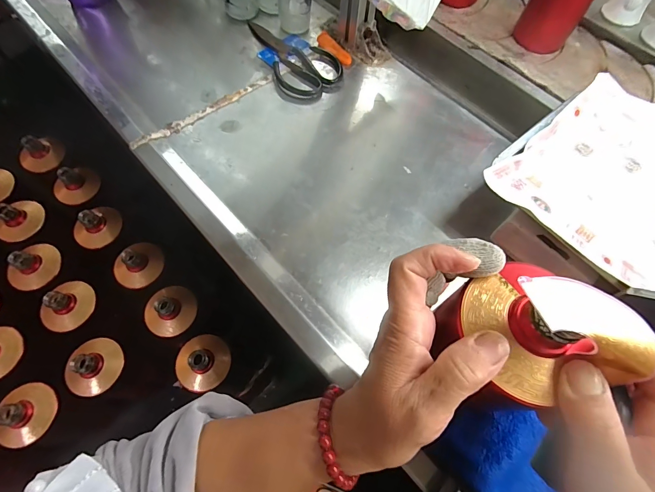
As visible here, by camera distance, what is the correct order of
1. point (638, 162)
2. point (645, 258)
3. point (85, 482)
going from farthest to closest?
1. point (638, 162)
2. point (645, 258)
3. point (85, 482)

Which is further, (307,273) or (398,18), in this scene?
(398,18)

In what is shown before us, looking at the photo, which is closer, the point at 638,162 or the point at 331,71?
the point at 638,162

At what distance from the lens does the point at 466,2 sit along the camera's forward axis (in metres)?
0.597

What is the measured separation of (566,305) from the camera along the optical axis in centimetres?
16.1

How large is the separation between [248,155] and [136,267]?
0.261m

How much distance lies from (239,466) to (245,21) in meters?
0.650

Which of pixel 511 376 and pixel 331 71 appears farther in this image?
pixel 331 71

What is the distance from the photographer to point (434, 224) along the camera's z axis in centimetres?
43.4

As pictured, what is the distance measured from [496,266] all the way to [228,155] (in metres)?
0.381

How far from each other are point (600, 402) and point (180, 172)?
1.454 ft

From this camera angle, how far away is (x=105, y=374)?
1.622ft

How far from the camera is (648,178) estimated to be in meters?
0.413

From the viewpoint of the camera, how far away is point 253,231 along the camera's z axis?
401mm

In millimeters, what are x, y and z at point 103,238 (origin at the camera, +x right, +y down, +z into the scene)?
(-379, -12, 579)

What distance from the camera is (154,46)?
1.775 ft

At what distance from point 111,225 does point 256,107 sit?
0.326 m

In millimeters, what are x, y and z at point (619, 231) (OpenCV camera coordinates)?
(320, -16, 377)

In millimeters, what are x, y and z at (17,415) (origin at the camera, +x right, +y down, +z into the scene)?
(-404, 221, 448)

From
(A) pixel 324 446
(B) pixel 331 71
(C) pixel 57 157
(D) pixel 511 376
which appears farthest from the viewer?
(C) pixel 57 157

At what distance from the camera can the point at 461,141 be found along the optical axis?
0.497 meters

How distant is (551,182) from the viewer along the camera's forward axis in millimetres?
399
